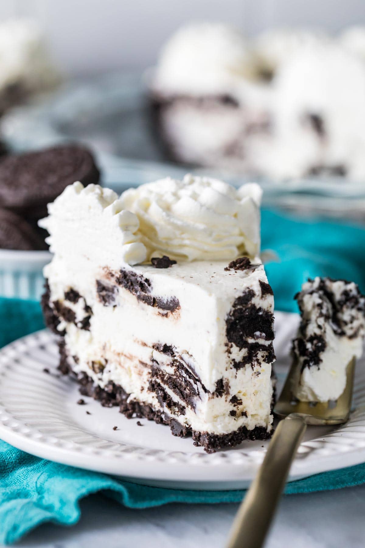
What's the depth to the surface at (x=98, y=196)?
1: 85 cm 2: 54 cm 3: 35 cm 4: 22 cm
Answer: 3
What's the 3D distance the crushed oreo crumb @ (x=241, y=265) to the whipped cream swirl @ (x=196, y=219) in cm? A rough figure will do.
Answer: 3 cm
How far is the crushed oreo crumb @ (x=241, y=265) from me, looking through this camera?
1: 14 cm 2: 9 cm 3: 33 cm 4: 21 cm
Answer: 3
